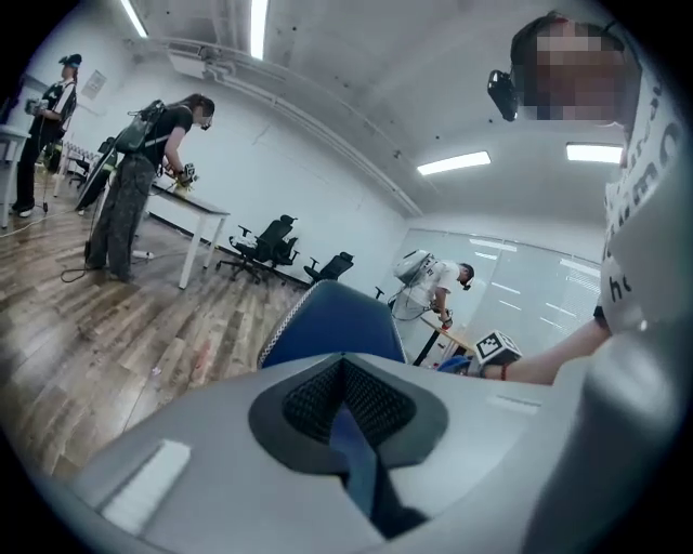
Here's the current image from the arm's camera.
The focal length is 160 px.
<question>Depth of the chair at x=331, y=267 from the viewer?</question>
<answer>Approximately 326.6 centimetres.</answer>
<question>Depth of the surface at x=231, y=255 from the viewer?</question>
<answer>Approximately 271.3 centimetres.</answer>
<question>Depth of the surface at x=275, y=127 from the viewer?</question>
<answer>Approximately 242.5 centimetres.</answer>
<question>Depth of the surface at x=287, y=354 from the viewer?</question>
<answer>Approximately 31.9 centimetres.</answer>
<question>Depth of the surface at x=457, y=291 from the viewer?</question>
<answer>Approximately 241.6 centimetres.</answer>
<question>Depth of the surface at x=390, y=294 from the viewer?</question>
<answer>Approximately 371.6 centimetres.</answer>
